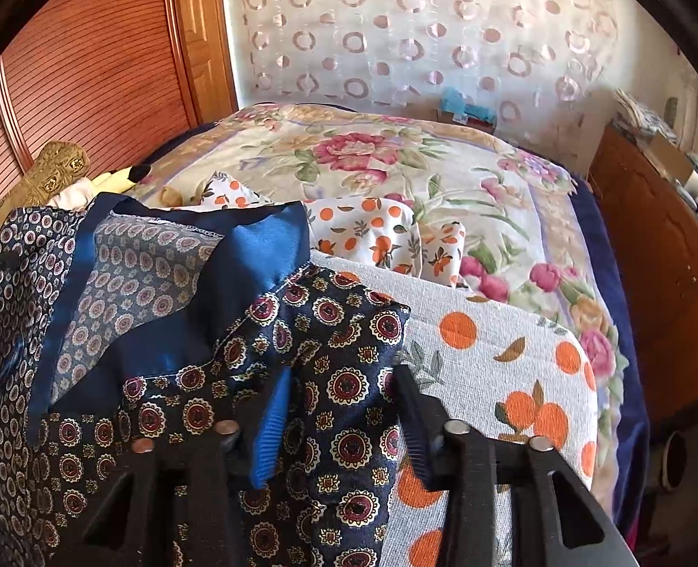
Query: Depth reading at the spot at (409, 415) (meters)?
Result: 0.078 meters
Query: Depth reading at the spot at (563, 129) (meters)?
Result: 1.099 meters
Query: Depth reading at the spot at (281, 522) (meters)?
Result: 0.074 meters
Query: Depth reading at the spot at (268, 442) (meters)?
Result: 0.072 meters
